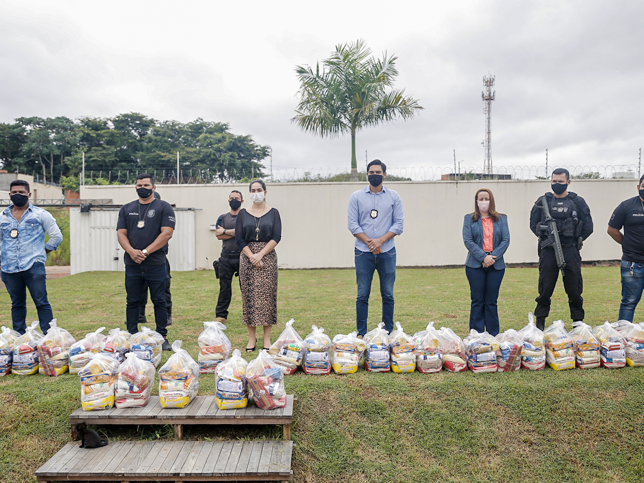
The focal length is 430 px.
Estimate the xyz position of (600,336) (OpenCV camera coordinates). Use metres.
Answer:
(2.73, 0.93, 4.14)

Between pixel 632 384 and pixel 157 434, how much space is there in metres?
4.02

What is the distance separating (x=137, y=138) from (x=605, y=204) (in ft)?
130

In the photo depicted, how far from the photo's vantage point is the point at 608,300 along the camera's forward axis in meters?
7.50

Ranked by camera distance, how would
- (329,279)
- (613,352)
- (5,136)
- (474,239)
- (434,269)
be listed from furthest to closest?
1. (5,136)
2. (434,269)
3. (329,279)
4. (474,239)
5. (613,352)

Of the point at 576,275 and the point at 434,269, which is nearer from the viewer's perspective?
the point at 576,275

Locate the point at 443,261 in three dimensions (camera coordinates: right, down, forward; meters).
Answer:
(4.36, 0.70, 15.37)

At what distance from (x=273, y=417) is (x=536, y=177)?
14.8m

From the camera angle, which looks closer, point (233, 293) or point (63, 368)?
point (63, 368)

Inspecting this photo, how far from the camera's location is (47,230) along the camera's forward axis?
520 cm

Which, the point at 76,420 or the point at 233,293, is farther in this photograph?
the point at 233,293

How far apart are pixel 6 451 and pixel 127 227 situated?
7.87 feet

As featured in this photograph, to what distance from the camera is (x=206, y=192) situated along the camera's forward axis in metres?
16.2

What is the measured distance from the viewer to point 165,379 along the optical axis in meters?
3.37

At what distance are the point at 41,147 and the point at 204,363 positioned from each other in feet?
154

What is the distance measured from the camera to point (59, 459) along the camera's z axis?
118 inches

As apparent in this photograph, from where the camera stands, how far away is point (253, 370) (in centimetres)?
337

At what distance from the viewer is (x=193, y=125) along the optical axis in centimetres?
4476

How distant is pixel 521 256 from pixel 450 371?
41.0ft

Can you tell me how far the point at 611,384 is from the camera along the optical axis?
147 inches

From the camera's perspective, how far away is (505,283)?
34.3 feet

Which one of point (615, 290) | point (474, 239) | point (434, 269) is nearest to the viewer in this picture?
point (474, 239)

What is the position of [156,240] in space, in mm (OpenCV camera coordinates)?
(-1833, -8, 4863)
